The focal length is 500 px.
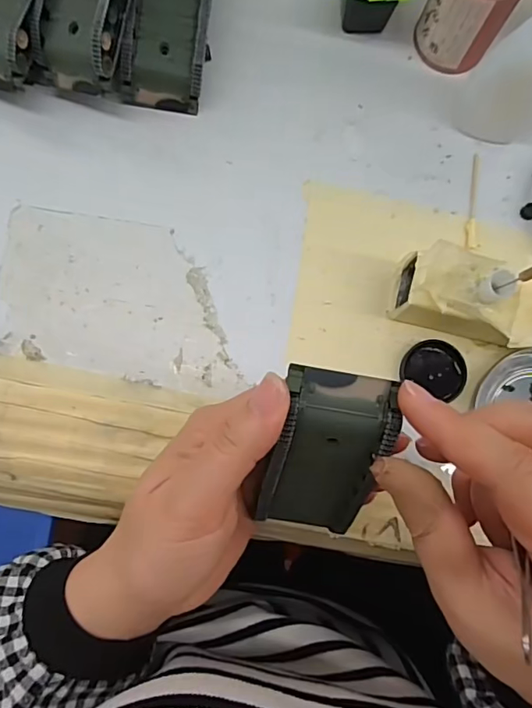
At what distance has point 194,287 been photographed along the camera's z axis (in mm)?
285

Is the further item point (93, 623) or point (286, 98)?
point (286, 98)

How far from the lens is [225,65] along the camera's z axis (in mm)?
303

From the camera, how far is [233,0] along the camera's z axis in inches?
11.85

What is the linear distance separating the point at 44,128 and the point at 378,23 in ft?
0.679

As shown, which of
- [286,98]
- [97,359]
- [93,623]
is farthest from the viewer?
[286,98]

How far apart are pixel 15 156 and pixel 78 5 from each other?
8.4cm

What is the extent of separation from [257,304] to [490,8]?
193mm

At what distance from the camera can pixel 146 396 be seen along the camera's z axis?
27.0 cm

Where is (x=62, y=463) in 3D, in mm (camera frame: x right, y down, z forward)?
(-106, 57, 255)

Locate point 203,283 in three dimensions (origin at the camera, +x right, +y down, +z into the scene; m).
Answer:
(-0.036, -0.039, 0.286)

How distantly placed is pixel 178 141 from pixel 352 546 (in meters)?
0.247

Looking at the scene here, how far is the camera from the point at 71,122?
0.971 feet

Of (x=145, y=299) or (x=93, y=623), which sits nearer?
(x=93, y=623)

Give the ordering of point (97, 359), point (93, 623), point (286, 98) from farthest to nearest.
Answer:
point (286, 98) → point (97, 359) → point (93, 623)

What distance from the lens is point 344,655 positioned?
0.912 feet

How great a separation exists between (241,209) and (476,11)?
0.517 ft

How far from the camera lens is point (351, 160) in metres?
0.305

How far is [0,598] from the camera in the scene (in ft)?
0.749

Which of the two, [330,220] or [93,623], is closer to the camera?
[93,623]

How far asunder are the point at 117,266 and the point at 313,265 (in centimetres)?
11.0

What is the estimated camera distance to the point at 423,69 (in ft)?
1.045

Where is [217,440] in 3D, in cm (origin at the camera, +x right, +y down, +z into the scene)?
(-1.7, 3.1, 17.7)
